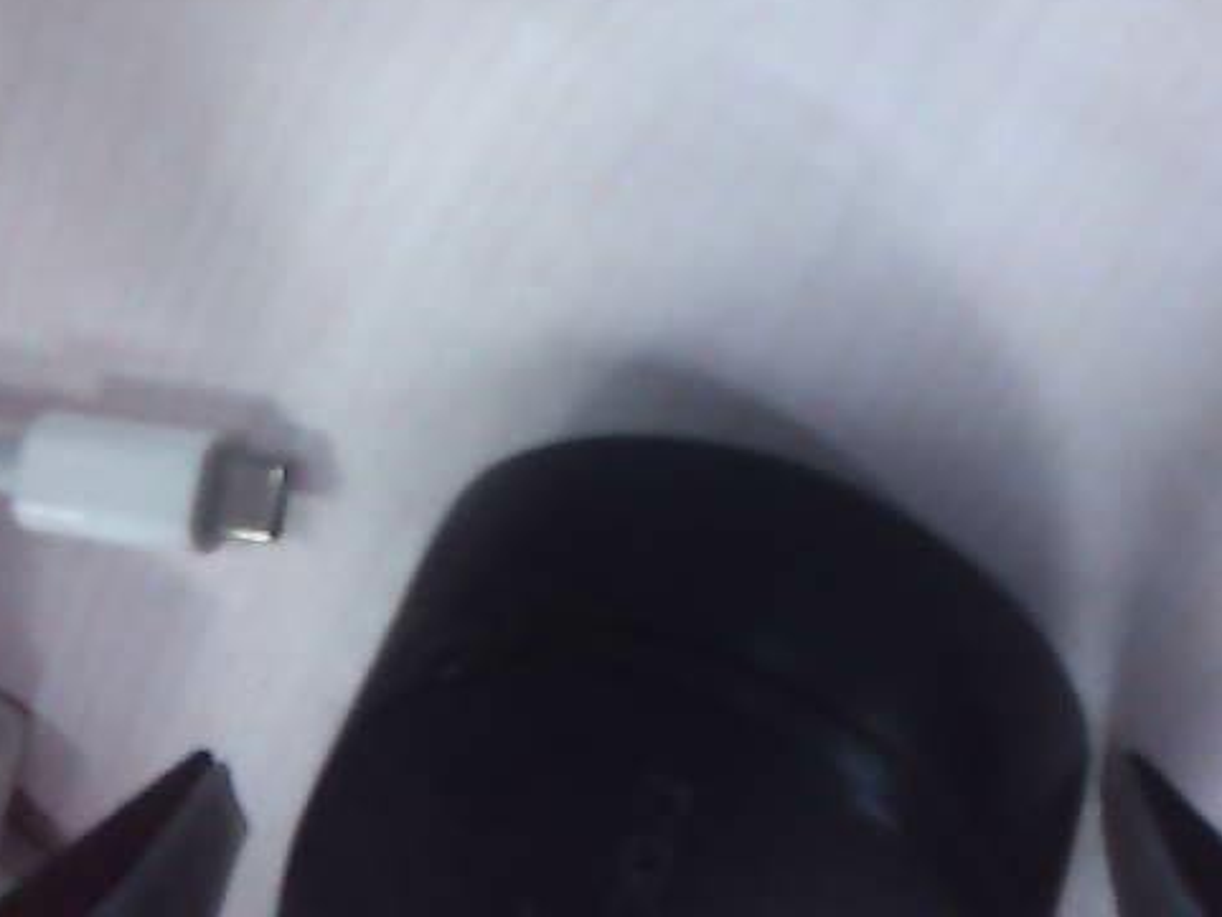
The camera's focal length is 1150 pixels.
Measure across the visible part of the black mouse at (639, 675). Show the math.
Real span ~ 5.6 cm
Edge pixels: (369, 675), (1065, 675)
Span in the image = 1065 - 369 = 696 px
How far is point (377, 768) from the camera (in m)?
0.09
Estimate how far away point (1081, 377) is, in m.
0.10
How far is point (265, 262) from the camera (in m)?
0.11
